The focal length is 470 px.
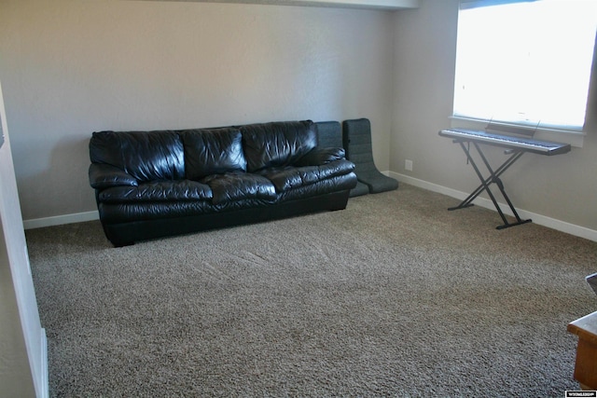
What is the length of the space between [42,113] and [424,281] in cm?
355

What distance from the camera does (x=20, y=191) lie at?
4.21 metres

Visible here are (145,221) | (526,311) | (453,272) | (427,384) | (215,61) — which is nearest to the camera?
(427,384)

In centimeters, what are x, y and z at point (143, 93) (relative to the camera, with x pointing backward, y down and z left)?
(-448, -101, 149)

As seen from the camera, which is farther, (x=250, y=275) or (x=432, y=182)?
(x=432, y=182)

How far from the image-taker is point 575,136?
3730 mm

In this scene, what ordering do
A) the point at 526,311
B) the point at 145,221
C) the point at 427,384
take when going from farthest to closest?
the point at 145,221 > the point at 526,311 > the point at 427,384

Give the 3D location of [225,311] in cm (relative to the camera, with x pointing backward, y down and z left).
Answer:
(-274, 66, 43)

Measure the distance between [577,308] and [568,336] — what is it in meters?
0.37

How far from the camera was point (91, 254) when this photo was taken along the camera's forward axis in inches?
143

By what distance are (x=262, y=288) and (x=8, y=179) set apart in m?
1.56

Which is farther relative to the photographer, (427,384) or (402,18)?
(402,18)

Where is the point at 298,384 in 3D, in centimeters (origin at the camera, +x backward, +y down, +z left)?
(-211, 84, 0)

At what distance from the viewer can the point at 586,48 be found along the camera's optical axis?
362 centimetres

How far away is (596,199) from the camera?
368cm

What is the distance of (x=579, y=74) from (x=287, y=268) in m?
2.77

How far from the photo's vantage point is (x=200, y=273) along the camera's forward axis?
10.7ft

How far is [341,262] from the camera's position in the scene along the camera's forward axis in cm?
339

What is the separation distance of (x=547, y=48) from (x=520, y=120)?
0.64m

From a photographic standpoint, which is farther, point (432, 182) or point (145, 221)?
point (432, 182)

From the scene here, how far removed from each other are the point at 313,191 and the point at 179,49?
1910mm

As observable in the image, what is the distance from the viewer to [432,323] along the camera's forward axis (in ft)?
8.41

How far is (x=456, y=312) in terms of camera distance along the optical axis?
267 cm
